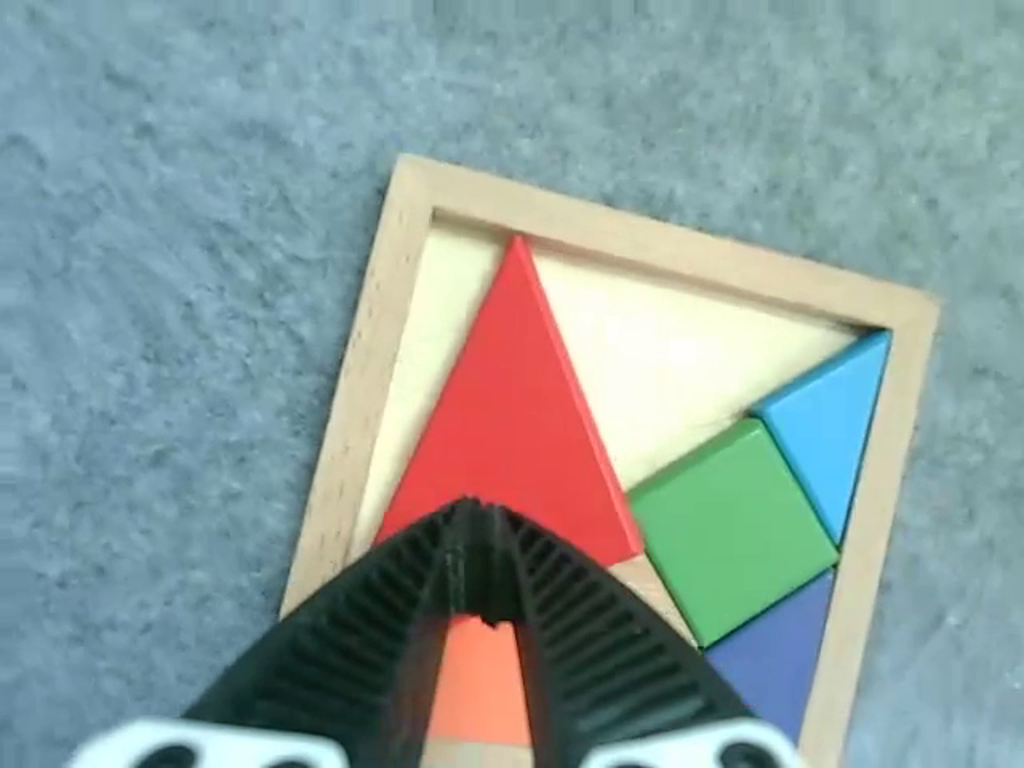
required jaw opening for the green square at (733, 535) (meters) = 0.036
